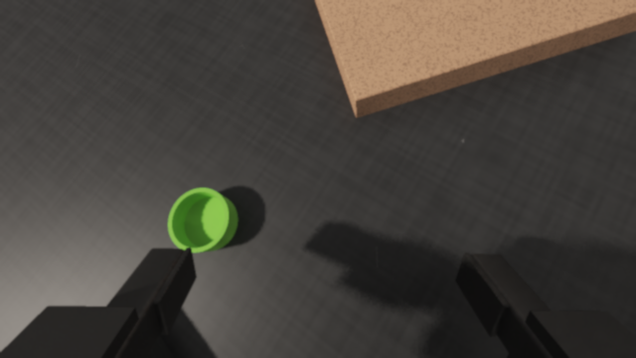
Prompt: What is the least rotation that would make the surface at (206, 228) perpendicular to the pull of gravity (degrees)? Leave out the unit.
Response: 0

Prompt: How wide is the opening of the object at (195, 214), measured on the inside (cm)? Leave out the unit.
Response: 3

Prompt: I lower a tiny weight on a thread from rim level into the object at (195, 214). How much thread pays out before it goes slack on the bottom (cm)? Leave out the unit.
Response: 1

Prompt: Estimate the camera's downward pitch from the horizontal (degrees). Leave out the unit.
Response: 72

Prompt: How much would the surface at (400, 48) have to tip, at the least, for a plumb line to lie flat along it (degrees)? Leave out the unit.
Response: 90

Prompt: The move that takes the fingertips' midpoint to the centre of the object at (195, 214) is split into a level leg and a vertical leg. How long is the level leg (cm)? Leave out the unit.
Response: 8

